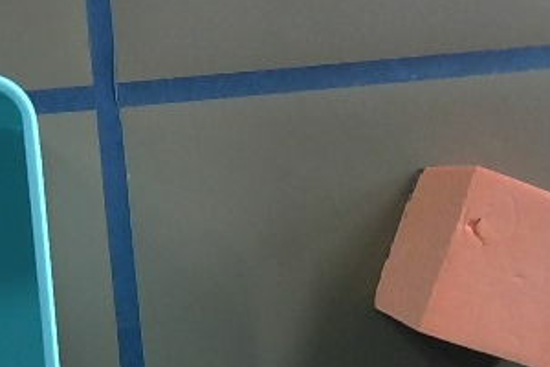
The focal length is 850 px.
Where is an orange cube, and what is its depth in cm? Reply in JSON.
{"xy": [503, 268], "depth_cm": 29.7}
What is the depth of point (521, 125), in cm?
35.3
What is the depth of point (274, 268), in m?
0.351
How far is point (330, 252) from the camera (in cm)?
35.2
